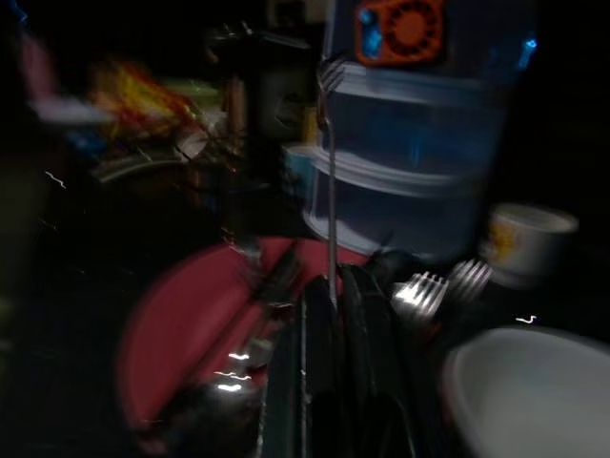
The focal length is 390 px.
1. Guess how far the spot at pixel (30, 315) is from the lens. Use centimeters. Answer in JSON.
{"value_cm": 36.1}
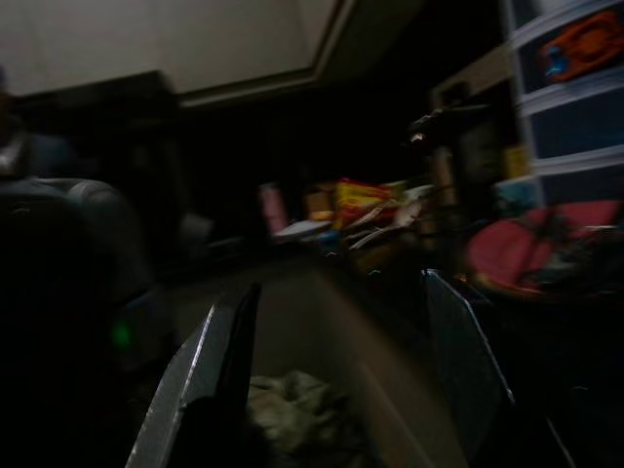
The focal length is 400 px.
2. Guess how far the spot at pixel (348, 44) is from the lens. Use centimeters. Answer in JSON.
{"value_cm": 104.2}
